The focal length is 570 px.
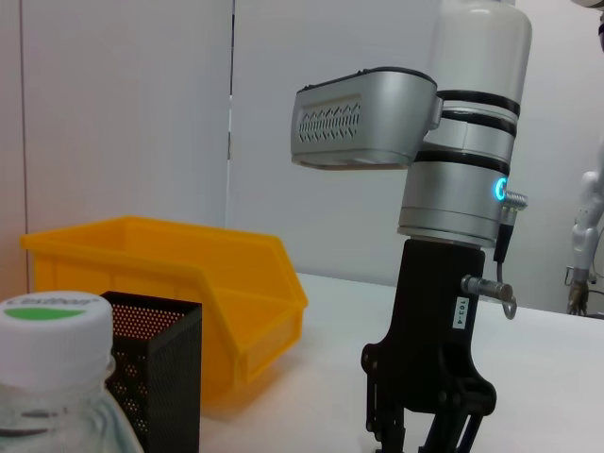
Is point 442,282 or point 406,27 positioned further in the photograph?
point 406,27

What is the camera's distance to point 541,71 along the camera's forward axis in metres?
2.471

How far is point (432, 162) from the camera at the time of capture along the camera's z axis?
12.58 inches

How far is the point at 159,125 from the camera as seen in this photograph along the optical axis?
74.5cm

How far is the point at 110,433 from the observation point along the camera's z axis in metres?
0.170

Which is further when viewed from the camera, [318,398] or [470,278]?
[318,398]

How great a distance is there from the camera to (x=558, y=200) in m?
2.510

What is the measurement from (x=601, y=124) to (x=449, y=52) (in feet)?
7.980

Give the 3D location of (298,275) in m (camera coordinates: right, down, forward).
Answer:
(0.005, 0.071, 0.886)

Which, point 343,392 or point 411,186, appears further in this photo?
point 343,392

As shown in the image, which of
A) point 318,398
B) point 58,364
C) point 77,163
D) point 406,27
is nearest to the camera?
point 58,364

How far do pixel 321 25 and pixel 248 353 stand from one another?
22.55 inches

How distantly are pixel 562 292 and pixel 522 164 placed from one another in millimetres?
587

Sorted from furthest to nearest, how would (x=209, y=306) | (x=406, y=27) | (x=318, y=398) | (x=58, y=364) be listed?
(x=406, y=27) → (x=318, y=398) → (x=209, y=306) → (x=58, y=364)

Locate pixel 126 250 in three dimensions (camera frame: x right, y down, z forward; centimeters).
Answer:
(-17.9, 2.3, 61.3)

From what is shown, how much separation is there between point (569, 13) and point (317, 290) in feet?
7.129

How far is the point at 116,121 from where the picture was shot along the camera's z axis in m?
0.665

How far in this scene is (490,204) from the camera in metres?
0.317

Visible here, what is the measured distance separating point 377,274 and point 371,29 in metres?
0.357

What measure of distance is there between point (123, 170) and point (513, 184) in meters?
2.221

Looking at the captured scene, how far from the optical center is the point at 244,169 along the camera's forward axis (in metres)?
0.920

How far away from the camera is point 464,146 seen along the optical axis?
31.3cm

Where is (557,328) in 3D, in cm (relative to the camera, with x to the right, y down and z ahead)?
(31.9, 12.2, 70.9)
